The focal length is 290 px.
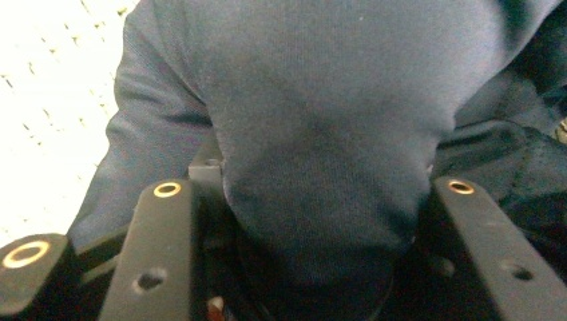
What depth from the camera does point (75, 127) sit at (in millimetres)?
119

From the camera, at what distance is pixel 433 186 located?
0.080m

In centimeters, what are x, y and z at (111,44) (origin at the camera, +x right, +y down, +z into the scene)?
(-6.7, -4.5, 11.2)

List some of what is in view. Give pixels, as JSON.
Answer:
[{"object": "dark blue cloth", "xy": [321, 134]}]

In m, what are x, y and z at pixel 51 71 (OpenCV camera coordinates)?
(-0.091, -0.035, 0.113)

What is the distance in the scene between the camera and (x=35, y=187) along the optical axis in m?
0.123

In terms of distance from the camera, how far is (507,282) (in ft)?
0.168

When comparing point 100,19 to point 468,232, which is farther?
point 100,19

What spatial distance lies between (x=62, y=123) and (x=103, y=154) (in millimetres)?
20

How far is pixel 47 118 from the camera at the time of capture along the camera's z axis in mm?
117

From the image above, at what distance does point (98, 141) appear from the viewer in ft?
0.397

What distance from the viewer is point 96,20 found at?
0.360 feet

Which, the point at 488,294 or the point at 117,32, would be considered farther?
the point at 117,32

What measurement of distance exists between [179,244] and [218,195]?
2.6cm

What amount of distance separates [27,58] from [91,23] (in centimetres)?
2.9

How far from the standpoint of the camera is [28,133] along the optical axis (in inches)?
4.64
